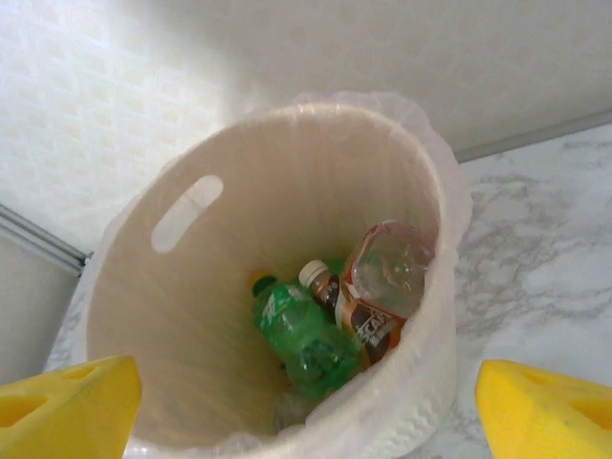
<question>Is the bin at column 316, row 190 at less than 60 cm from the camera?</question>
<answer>Yes.</answer>
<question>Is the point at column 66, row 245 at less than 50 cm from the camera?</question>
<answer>No.</answer>
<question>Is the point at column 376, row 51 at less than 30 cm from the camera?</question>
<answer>No.</answer>
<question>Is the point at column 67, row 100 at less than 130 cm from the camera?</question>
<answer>Yes.</answer>
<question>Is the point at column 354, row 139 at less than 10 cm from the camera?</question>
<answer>No.</answer>
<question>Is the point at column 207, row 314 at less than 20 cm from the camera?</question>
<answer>No.</answer>
